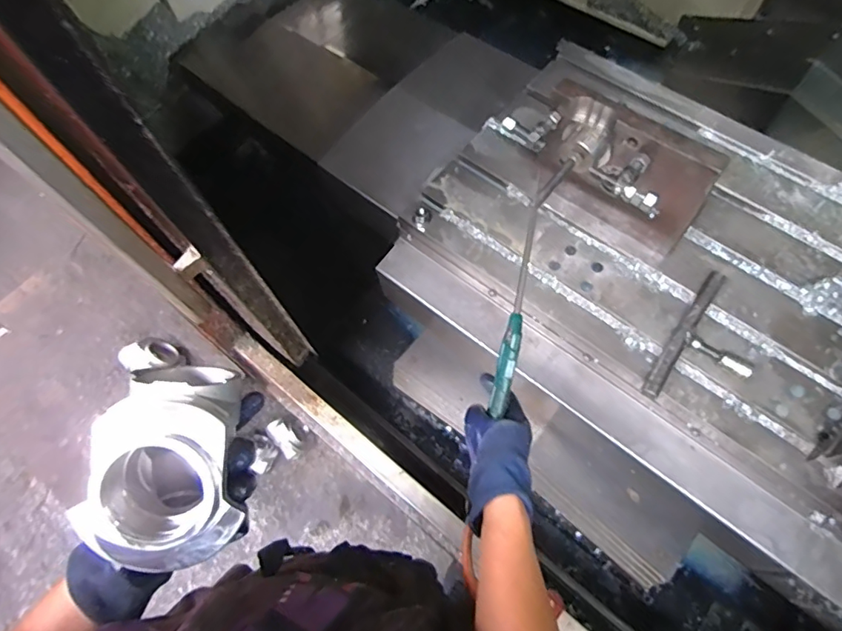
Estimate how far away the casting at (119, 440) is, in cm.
35.2
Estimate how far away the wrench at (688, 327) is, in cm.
75.6
